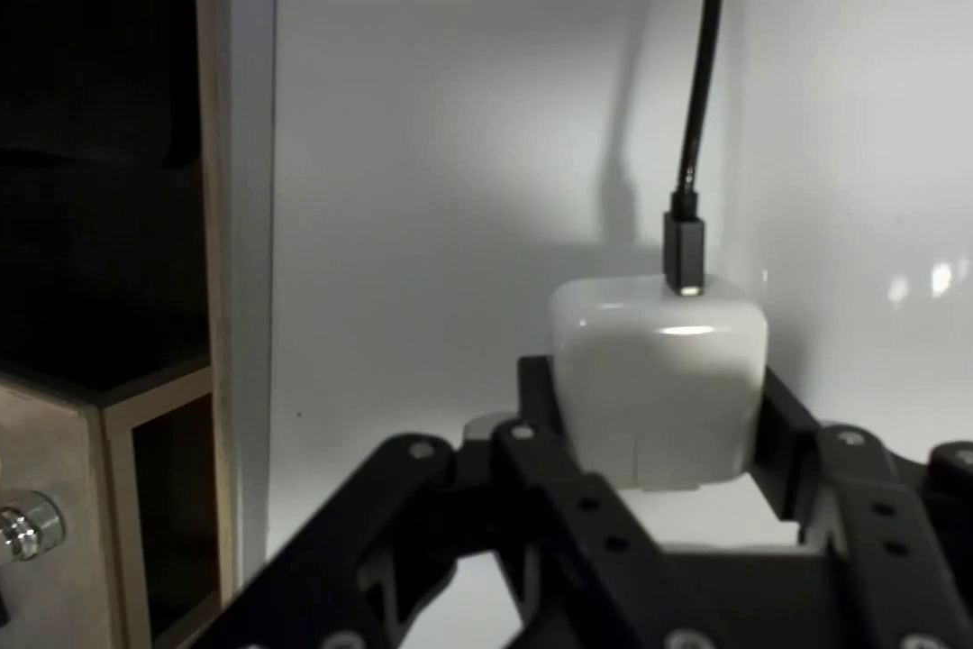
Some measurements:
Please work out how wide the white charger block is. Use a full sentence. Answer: Side to side, the width of the white charger block is about 4.7 centimeters.
